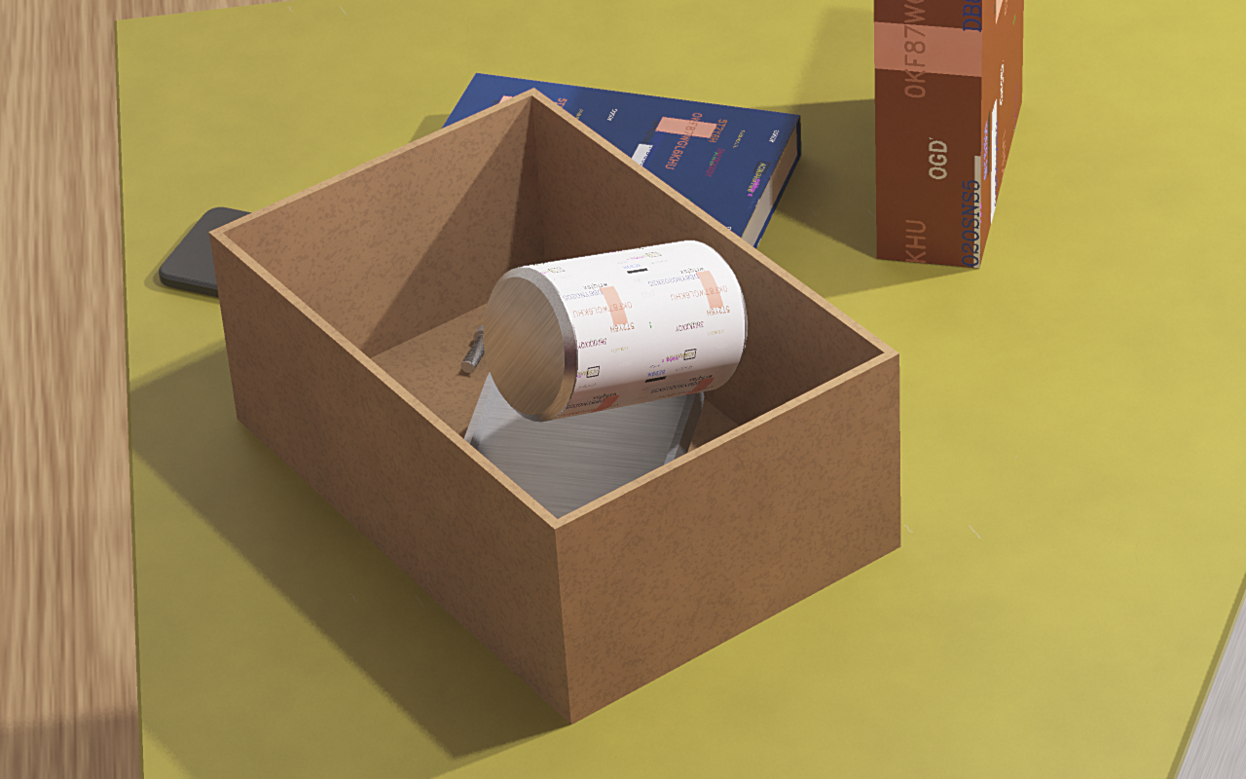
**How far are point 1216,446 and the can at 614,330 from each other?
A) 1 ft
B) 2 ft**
A)

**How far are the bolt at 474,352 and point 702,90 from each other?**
1 ft

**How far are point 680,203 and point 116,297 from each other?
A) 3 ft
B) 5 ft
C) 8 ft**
B)

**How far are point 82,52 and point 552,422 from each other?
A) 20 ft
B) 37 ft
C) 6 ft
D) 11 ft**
C)

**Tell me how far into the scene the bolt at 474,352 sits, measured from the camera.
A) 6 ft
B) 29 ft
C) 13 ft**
A)

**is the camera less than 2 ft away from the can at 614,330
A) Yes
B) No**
B)

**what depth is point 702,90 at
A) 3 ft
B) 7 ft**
B)

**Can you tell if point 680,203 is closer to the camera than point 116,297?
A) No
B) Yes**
B)

